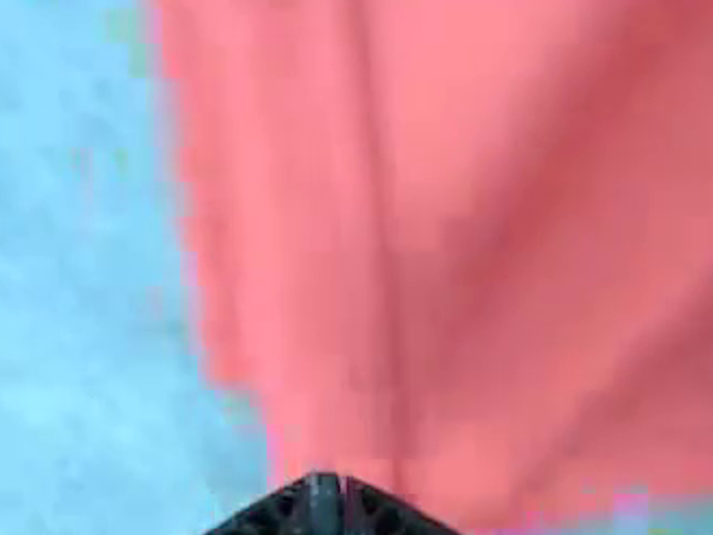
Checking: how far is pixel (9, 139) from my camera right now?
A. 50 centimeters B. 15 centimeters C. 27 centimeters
B. 15 centimeters

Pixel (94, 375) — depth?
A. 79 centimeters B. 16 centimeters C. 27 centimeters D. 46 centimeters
B. 16 centimeters

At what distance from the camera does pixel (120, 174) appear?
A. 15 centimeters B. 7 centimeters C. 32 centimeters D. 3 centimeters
A. 15 centimeters

